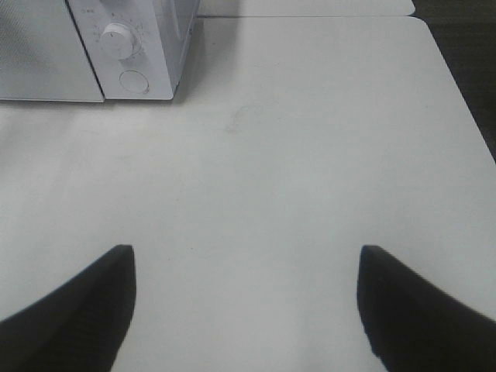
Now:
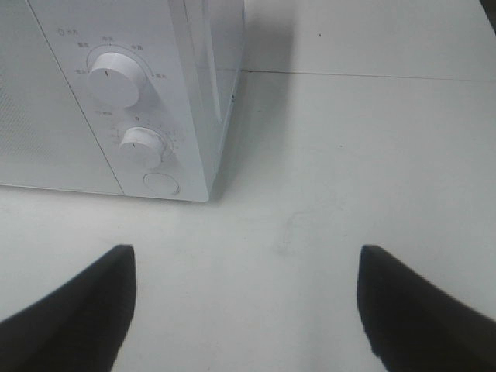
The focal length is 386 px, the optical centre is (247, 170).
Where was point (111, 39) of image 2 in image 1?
out of view
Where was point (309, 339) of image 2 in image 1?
[252, 179]
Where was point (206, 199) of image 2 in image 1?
[171, 97]
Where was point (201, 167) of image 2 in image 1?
[164, 61]
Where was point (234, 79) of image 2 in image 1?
[191, 16]
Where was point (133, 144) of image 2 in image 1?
[111, 33]
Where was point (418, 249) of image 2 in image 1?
[335, 123]
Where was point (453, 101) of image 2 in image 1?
[368, 31]
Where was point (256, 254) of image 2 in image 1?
[212, 133]
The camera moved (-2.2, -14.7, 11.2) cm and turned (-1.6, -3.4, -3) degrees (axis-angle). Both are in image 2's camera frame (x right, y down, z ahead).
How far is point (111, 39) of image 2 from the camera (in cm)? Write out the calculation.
In image 1: out of view, so can't triangulate
Depth ≈ 26.2 cm
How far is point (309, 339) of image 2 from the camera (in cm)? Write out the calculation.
In image 1: (252, 179)
Lens distortion: small
Without the rotation = (252, 179) rotated by (1.6, 3.4, 3) degrees = (275, 169)
Parallax in y = 169 − 339 = -170 px
Pixels from centre = 169 − 170 = -1 px
Depth = (focal length × move down − pixels from centre × move ahead) / parallax = (386 × (-14.7) − (-1) × 11.2) / (-170) = (-5674.2 − (-11.2)) / (-170) = -5663 / (-170) = 33.3 cm
